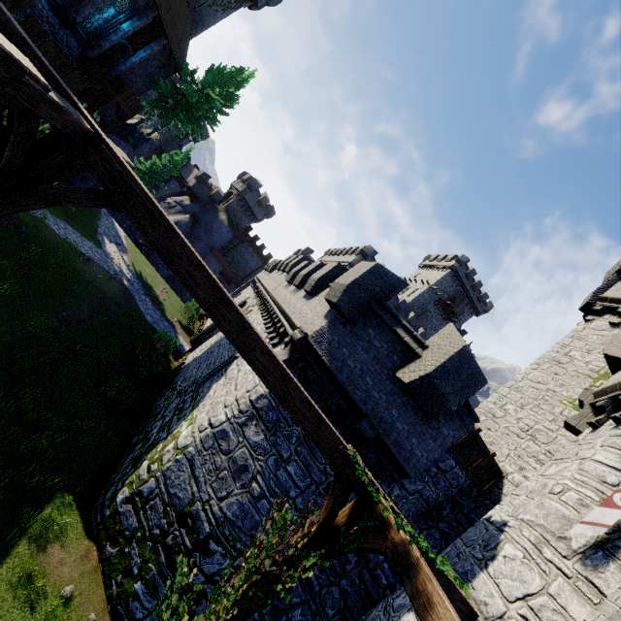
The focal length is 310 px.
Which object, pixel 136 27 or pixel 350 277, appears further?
pixel 136 27

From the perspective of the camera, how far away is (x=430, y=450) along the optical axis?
870 cm

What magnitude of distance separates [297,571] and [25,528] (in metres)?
7.69

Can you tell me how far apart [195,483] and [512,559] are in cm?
788

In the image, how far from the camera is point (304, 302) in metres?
13.3

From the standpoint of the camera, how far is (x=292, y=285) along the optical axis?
1841cm

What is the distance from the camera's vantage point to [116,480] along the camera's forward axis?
10281mm

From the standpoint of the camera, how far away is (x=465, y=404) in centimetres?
873

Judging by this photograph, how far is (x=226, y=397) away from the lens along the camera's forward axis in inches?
423

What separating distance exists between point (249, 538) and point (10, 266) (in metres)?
12.9

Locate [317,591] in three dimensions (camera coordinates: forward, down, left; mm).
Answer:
(9102, 8234, -213)

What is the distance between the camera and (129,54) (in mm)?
23875

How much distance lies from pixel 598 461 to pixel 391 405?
172 inches

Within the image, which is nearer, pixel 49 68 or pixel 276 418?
pixel 49 68

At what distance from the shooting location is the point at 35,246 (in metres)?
13.4

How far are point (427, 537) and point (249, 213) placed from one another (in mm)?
49606

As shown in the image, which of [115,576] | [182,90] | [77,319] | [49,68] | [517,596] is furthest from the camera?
[182,90]

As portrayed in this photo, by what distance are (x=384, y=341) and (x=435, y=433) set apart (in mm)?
2873

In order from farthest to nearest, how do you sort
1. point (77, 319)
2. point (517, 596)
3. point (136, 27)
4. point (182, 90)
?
1. point (182, 90)
2. point (136, 27)
3. point (77, 319)
4. point (517, 596)

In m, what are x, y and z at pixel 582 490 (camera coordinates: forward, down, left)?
(6.32, 3.66, -5.54)

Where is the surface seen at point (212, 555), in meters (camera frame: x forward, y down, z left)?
(8.34, 6.58, 2.62)

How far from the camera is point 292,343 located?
32.6ft
